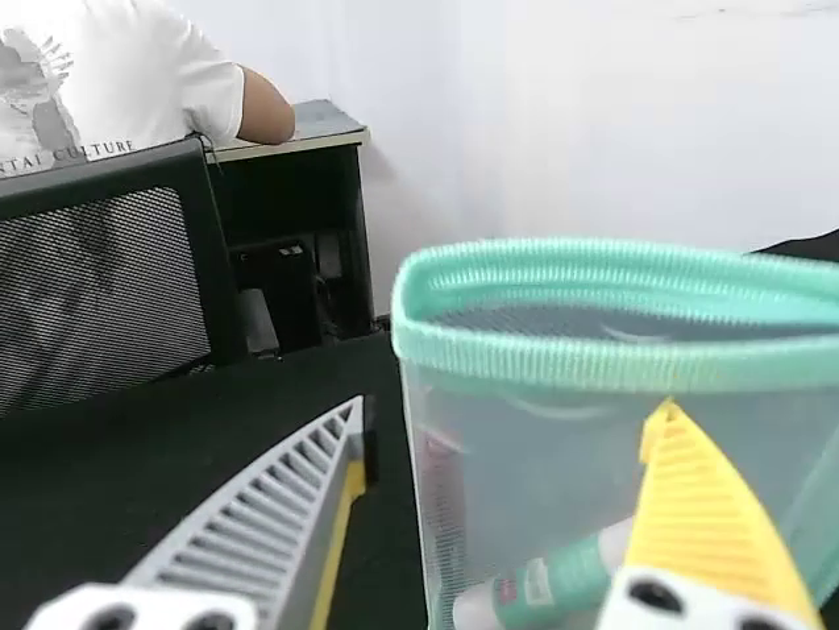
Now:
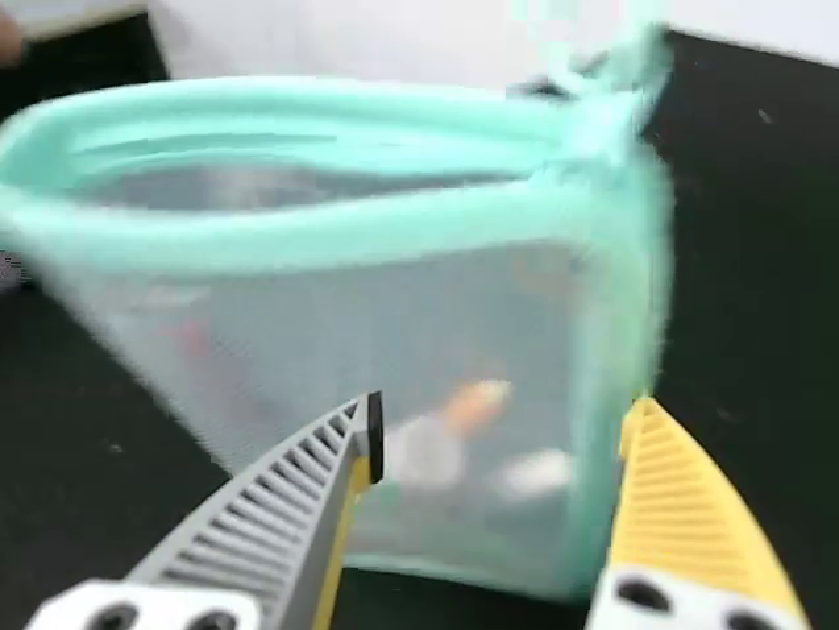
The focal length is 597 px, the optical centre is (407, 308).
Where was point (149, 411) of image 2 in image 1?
hidden
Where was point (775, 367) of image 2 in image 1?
out of view
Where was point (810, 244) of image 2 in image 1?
out of view
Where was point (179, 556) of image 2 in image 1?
on the gripper
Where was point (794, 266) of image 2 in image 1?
out of view
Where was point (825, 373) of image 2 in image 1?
out of view
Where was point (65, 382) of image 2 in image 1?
[231, 451]
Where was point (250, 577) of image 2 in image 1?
on the gripper
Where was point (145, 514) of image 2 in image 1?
hidden
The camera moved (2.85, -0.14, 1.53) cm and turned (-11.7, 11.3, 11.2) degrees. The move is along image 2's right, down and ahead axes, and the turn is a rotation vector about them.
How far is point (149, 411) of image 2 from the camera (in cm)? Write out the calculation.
Same point in image 1: hidden, so can't triangulate
Depth by eye ≈ 34.6 cm
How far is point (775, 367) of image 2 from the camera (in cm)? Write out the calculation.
Same point in image 1: out of view, so can't triangulate
Depth by eye ≈ 32.6 cm
